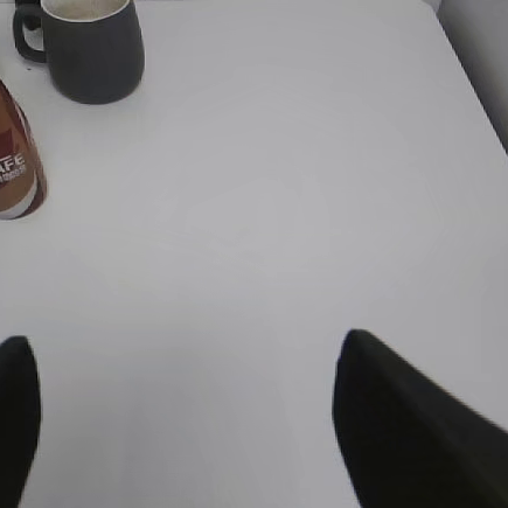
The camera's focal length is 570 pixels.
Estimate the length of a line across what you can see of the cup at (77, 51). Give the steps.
Physical size ~ 11.9 cm
Opposite edges: (19, 51), (143, 51)
Size in pixels = 143 - 19 = 124 px
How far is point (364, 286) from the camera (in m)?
0.407
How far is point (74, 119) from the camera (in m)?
0.513
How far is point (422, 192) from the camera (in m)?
0.458
